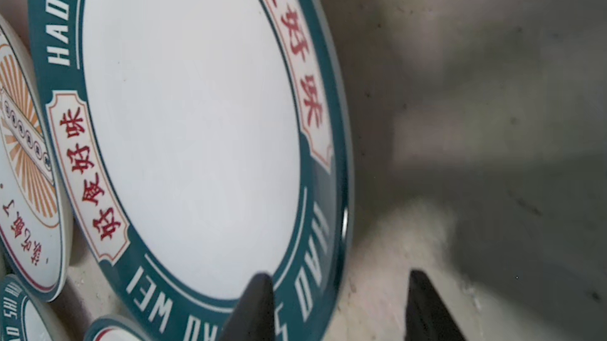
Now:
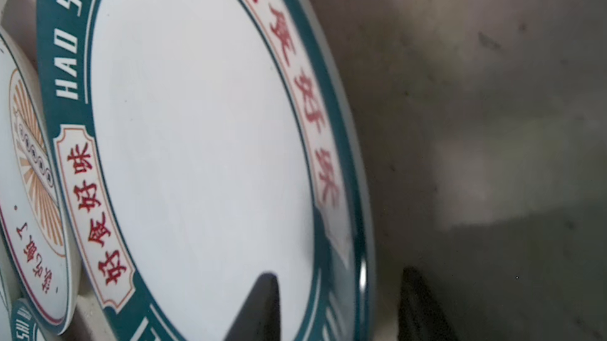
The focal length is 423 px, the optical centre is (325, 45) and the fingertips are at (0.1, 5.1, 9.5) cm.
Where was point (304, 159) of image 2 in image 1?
[289, 89]
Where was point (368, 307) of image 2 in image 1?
[347, 213]
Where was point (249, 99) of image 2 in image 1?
[240, 44]
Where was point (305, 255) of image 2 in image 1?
[292, 179]
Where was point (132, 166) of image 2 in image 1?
[126, 126]
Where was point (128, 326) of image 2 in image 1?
[124, 276]
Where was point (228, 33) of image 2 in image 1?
out of view
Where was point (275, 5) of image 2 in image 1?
out of view
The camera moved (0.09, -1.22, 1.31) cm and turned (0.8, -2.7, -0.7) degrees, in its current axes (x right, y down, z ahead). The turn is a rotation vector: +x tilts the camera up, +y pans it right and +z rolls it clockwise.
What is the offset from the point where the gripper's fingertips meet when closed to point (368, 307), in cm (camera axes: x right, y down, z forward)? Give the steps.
In image 1: (347, 213)
Lens distortion: small
Without the rotation = (347, 213) rotated by (-0.8, 2.7, 0.7) degrees = (365, 221)
Disparity in y = 221 - 307 = -86 px
Pixels from centre = 221 - 45 = 176 px
Depth = (focal length * move down - pixels from centre * move ahead) / disparity = (423 * (-1.22) - 176 * 1.31) / (-86) = (-516.06 - 230.56) / (-86) = -746.62 / (-86) = 8.7 cm
Right of the camera: about 0.9 cm
Down from the camera: about 5.0 cm
Offset = (right, down, depth) - fingertips = (0.9, 5.0, 8.7) - (0.1, 5.1, 9.5) = (0.8, -0.1, -0.8) cm
Between the fingers? yes
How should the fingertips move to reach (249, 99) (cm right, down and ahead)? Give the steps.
In image 1: (240, 44)
Lens distortion: small
Without the rotation = (240, 44) rotated by (-0.8, 2.7, 0.7) degrees = (261, 49)
Disparity in y = 49 - 99 = -50 px
Pixels from centre = 49 - 45 = 4 px
Depth = (focal length * move down - pixels from centre * move ahead) / disparity = (423 * (-1.22) - 4 * 1.31) / (-50) = (-516.06 - 5.24) / (-50) = -521.3 / (-50) = 10.4 cm
Right of the camera = (x - centre x) * depth / focal length = (249 - 325) * 10.4 / 423 = -1.9 cm
Down from the camera = (y - centre y) * depth / focal length = (99 - 45) * 10.4 / 423 = 1.3 cm
Offset = (right, down, depth) - fingertips = (-1.9, 1.3, 10.4) - (0.1, 5.1, 9.5) = (-2.0, -3.8, 0.9) cm
Between the fingers? no
